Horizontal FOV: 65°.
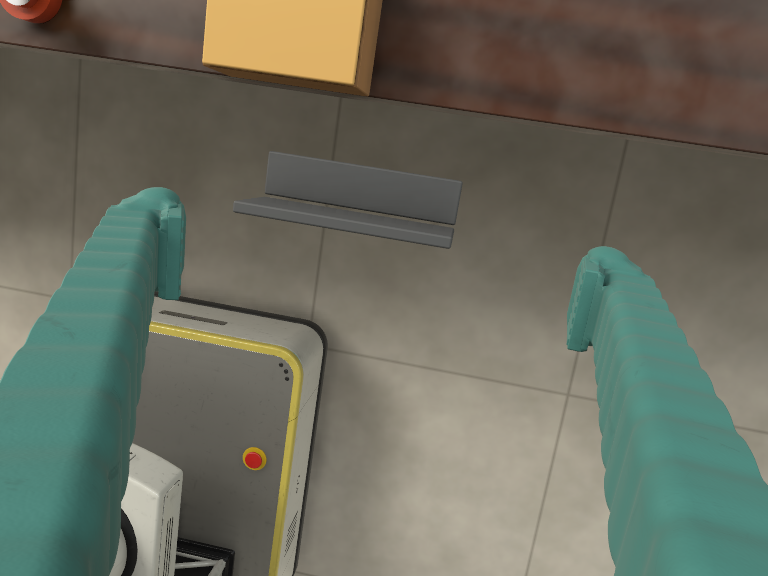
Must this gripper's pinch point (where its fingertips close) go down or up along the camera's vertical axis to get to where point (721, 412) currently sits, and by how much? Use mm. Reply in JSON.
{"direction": "down", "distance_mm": 41}

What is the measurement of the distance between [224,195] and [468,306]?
0.603 metres

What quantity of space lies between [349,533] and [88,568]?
1520 millimetres

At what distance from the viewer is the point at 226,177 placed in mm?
1352

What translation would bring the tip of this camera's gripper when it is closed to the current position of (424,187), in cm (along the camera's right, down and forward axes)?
(3.8, -7.8, 23.7)

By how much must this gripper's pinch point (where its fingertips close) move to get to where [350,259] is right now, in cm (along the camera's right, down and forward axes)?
(-7.4, -5.2, 104.7)

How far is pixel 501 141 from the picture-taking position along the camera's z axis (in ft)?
4.124

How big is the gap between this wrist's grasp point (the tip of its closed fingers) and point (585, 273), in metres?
0.098

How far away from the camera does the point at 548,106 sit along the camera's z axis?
51.7cm

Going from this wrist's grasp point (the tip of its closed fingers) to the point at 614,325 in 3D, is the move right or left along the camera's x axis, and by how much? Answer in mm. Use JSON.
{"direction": "right", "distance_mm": 81}

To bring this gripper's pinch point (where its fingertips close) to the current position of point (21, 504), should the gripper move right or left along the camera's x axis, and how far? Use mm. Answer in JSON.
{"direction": "left", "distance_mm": 45}

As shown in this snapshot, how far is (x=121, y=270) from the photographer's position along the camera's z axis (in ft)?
0.589

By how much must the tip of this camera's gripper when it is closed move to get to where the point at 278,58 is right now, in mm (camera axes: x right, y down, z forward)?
(-82, -169, 173)

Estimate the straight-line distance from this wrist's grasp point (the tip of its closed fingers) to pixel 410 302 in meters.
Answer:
1.050

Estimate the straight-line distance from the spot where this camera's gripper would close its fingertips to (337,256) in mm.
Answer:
1056

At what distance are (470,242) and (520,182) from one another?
0.536 ft

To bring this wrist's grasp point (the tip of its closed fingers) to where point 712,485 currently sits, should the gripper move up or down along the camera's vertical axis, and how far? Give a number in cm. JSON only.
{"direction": "down", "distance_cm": 4.7}

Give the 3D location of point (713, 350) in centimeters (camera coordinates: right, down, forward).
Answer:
(70.1, 13.3, 128.0)

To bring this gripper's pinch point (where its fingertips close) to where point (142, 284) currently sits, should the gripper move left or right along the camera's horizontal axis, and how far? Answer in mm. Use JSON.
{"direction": "left", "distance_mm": 69}

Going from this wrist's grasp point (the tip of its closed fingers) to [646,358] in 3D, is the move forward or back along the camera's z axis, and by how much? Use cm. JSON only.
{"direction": "back", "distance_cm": 13.7}
